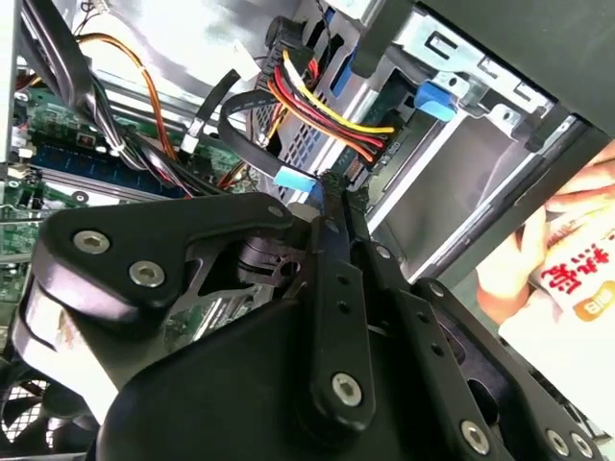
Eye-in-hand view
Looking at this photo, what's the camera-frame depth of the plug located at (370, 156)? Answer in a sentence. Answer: The depth is 161 millimeters.
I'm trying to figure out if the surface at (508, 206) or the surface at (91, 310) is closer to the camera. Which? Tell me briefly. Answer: the surface at (91, 310)
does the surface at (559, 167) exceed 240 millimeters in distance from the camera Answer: No
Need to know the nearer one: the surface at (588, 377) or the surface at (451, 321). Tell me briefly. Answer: Should be the surface at (451, 321).
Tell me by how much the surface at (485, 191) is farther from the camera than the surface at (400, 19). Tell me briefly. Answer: Just about 96 millimeters.
